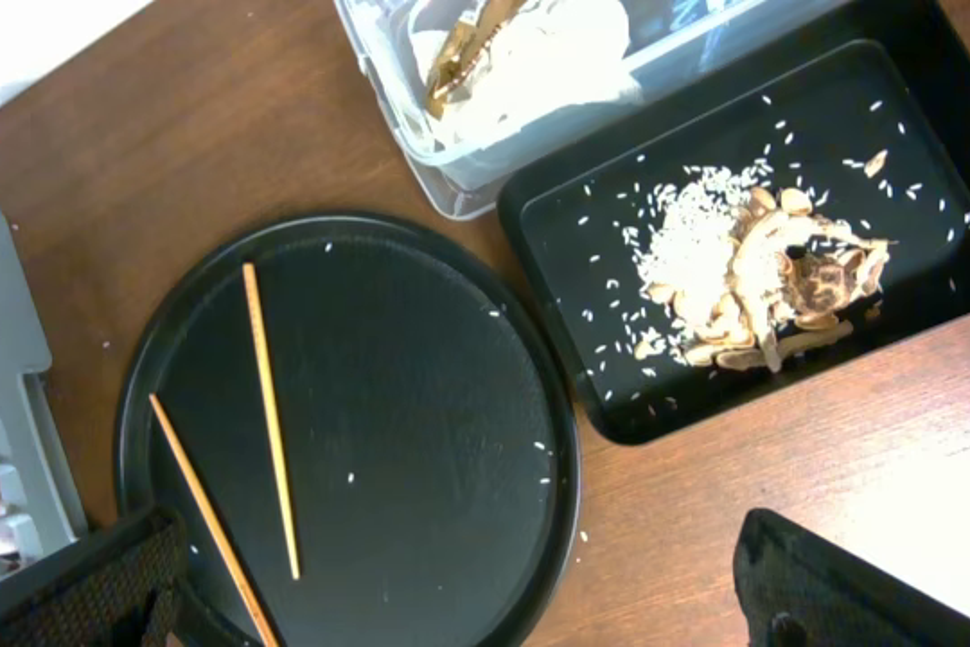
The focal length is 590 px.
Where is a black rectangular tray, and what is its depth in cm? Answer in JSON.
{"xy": [879, 53], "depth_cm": 36.3}
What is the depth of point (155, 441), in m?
0.473
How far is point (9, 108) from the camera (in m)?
0.538
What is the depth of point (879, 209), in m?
0.357
